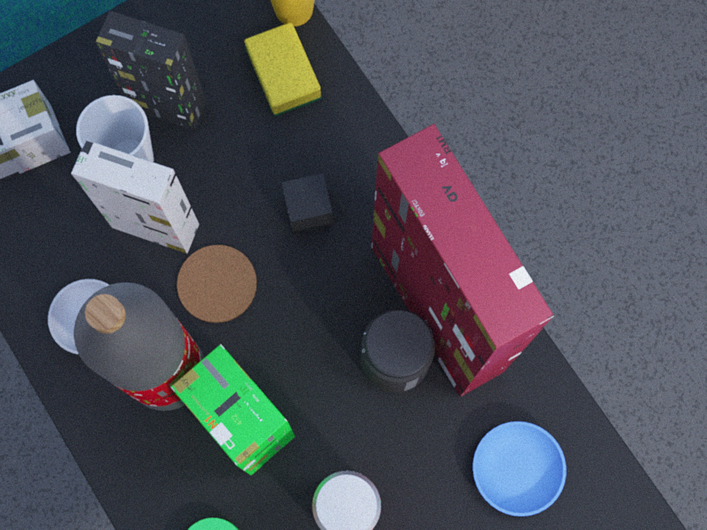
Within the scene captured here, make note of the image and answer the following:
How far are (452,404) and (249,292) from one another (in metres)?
0.26

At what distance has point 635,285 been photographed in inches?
79.58

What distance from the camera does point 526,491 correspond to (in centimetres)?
114.8

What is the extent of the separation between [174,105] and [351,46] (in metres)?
1.00

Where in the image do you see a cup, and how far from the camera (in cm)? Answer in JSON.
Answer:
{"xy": [116, 126], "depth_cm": 121.4}

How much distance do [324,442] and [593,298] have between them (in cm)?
98.6

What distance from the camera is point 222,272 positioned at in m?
1.21

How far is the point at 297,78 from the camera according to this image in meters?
1.24

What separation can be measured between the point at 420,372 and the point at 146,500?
1.075 ft

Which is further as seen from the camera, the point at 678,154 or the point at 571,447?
the point at 678,154

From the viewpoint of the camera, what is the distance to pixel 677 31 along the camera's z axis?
7.067 ft

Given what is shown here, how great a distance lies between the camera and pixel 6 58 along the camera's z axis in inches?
56.61

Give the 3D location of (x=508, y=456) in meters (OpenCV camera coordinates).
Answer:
(0.167, 0.207, 1.157)

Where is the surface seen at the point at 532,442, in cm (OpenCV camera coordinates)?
(19.4, 19.2, 115.8)

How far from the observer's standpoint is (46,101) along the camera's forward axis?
1226 mm

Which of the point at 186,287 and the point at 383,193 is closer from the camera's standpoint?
the point at 383,193

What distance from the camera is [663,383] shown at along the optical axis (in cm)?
197.5

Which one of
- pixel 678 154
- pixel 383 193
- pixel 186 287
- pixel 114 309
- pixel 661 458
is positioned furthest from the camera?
pixel 678 154

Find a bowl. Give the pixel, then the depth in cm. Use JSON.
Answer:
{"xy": [519, 468], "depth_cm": 115.4}
